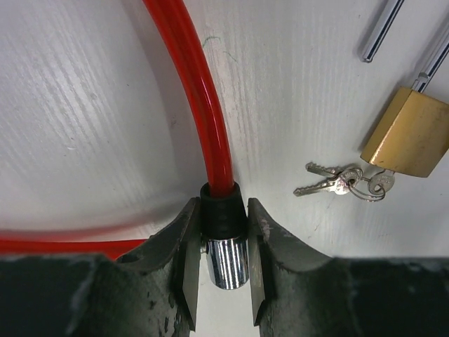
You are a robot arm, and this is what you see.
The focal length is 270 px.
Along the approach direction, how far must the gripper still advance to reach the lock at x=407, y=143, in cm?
2.8 cm.

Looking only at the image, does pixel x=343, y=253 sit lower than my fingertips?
Yes.

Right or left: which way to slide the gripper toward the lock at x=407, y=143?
Right.

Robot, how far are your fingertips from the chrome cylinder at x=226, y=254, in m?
0.027 m.

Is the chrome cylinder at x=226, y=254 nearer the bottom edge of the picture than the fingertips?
Yes.

